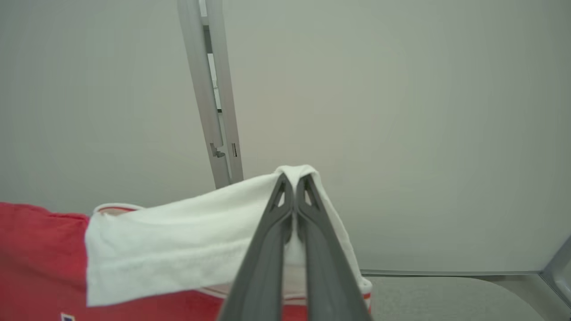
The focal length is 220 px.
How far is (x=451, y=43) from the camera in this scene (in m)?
0.423

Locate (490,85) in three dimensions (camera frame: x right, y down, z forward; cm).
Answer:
(43.3, -15.7, 45.0)

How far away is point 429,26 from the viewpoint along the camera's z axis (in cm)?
41.4

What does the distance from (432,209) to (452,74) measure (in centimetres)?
34.5

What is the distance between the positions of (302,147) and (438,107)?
12.17 inches

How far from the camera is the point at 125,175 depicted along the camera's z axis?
0.579 meters

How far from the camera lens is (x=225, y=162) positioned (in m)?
0.557

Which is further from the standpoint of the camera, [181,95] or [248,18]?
[181,95]

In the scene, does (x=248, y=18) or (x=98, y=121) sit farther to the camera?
(x=98, y=121)

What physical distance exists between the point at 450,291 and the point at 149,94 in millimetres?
689

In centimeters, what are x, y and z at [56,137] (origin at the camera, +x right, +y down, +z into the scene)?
(-58.5, -5.6, 53.6)

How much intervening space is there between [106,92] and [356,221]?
0.697m

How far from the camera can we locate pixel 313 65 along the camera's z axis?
1.477 ft

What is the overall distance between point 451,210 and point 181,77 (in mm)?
751

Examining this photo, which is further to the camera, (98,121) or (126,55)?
(98,121)

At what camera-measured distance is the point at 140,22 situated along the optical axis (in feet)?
1.399

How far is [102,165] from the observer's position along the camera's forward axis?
56.7 cm

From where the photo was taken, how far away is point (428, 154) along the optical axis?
520 millimetres

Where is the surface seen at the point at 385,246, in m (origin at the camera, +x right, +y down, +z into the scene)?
(0.297, 0.258, 0.649)

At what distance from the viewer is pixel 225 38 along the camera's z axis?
1.435 feet

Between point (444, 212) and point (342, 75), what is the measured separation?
468mm
